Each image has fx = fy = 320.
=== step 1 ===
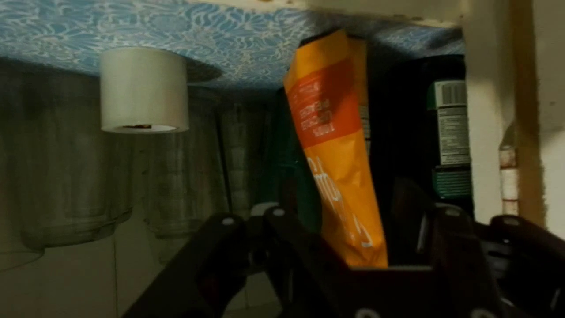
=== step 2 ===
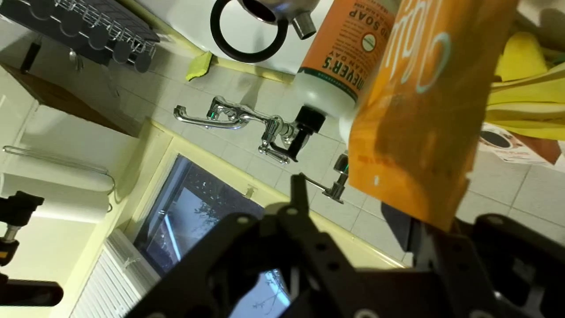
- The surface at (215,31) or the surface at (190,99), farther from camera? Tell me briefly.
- Looks like the surface at (190,99).
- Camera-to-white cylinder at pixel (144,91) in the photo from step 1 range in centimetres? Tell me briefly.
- It's about 21.0 centimeters away.
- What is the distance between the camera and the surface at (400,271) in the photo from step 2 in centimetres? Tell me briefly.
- Around 9.5 centimeters.
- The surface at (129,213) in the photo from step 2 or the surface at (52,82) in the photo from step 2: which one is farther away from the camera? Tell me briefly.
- the surface at (52,82) in the photo from step 2
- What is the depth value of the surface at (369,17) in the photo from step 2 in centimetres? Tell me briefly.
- Estimated at 30.4 centimeters.
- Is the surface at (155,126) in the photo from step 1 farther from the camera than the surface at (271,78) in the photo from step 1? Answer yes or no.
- no
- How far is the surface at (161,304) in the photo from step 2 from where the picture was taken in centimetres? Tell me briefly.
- I'd say 8.0 centimeters.
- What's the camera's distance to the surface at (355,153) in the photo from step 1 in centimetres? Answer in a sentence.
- The camera is 19.7 centimeters from the surface at (355,153) in the photo from step 1.
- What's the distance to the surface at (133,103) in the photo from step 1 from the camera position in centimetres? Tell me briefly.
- About 20.9 centimeters from the camera.
